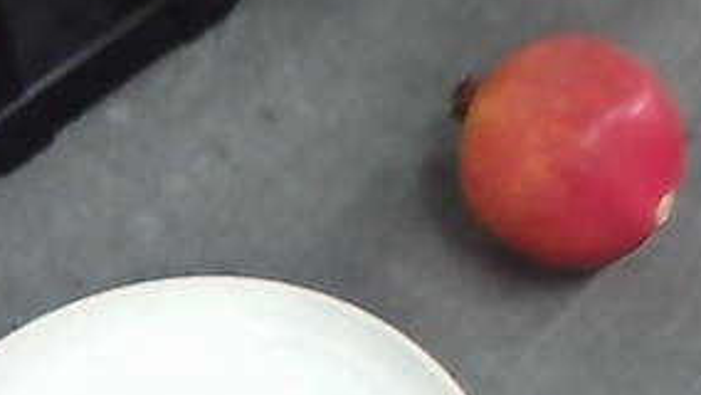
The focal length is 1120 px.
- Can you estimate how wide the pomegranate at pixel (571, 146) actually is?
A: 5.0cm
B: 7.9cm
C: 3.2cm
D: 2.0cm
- B: 7.9cm
